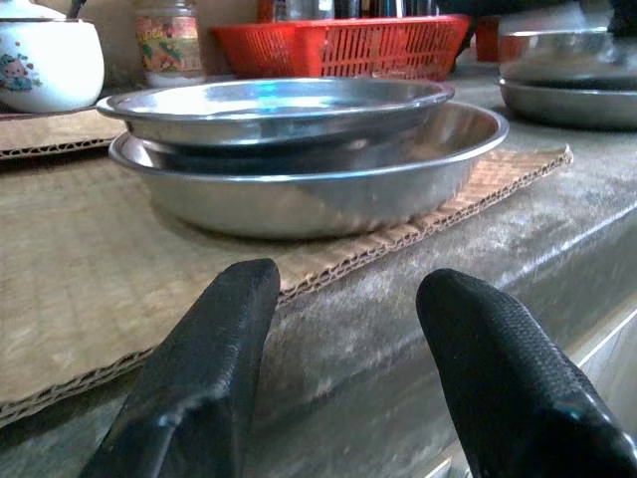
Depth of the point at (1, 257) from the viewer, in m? 0.142 m
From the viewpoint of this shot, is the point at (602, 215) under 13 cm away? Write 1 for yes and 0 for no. 0
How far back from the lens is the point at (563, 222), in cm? 17.2 cm
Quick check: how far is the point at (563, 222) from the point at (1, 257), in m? 0.217 m
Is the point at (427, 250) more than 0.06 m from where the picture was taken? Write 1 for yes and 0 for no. 1
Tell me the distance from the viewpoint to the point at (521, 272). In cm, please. 14.6 cm
